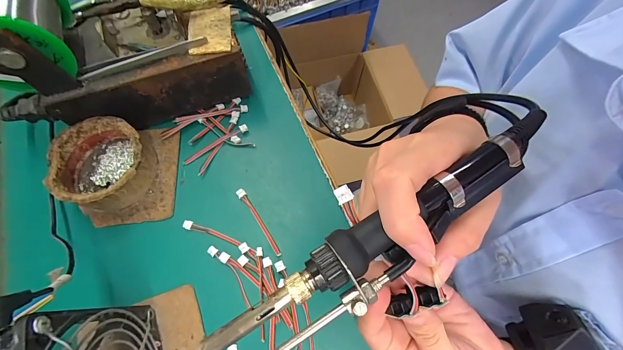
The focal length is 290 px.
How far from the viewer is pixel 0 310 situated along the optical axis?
132 mm

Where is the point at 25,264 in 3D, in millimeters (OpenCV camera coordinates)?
(-253, 80, 254)

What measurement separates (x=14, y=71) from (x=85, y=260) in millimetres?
165

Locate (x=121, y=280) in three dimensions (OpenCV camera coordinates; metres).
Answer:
(-0.168, 0.094, 0.253)

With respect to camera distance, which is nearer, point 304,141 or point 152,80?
point 152,80

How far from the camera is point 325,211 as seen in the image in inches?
11.19

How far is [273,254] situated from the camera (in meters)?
0.26

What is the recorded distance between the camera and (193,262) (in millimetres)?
259

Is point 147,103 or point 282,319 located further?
point 147,103

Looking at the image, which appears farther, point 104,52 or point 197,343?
point 104,52

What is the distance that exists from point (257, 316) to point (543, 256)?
0.20 meters

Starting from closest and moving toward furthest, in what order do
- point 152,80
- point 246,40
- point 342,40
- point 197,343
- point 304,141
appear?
point 197,343, point 152,80, point 304,141, point 246,40, point 342,40

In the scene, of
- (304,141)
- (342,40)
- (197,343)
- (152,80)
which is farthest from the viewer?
(342,40)

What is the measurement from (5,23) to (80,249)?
187mm

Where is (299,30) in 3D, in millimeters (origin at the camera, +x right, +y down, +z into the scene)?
(-38, -458, 905)

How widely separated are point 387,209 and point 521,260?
156 mm

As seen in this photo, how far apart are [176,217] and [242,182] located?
7.0cm

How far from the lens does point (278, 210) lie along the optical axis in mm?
284

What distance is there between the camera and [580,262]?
7.14 inches

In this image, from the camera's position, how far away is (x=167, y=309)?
9.66 inches

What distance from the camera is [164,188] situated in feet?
0.94

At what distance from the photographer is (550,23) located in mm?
210

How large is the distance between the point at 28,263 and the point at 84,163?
0.10m
